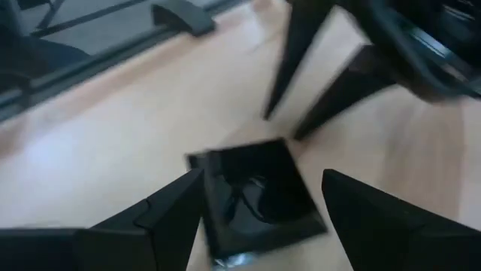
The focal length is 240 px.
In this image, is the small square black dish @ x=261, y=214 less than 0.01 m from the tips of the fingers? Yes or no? no
